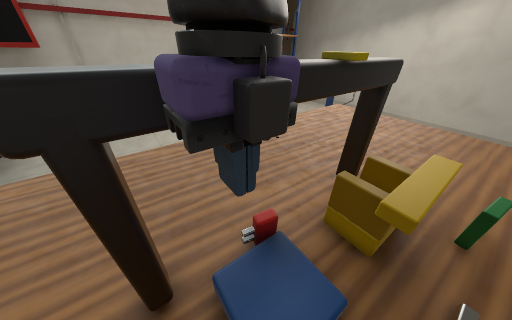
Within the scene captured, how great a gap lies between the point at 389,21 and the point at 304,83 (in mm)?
4414

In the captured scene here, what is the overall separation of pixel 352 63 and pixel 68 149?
400 mm

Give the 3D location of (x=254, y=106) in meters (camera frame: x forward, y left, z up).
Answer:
(0.101, 0.001, 0.030)

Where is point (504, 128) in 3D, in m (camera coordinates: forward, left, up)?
(2.577, -3.507, 0.445)

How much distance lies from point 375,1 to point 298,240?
4.68 m

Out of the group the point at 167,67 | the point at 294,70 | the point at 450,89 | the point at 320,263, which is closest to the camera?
the point at 167,67

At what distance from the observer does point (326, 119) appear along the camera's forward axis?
3.723 ft

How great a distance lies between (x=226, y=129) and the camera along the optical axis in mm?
122

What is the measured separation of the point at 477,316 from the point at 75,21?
14.648 feet

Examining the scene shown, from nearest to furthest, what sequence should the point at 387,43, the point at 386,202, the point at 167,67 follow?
1. the point at 167,67
2. the point at 386,202
3. the point at 387,43

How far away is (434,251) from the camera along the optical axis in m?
0.40

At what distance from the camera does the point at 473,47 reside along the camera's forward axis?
2586 mm

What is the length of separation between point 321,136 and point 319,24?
4646 mm

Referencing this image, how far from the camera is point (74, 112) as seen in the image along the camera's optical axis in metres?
0.14

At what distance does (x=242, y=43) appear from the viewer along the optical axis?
0.319 feet

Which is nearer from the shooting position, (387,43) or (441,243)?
(441,243)

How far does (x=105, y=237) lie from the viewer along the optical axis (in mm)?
196

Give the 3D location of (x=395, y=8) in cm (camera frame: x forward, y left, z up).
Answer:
(312.0, -238.3, 258.8)

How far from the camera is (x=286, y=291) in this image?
288mm

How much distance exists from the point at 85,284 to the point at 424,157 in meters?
1.12

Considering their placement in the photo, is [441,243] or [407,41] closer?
[441,243]

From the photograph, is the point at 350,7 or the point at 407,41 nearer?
the point at 407,41

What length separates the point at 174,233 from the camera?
43.0 centimetres
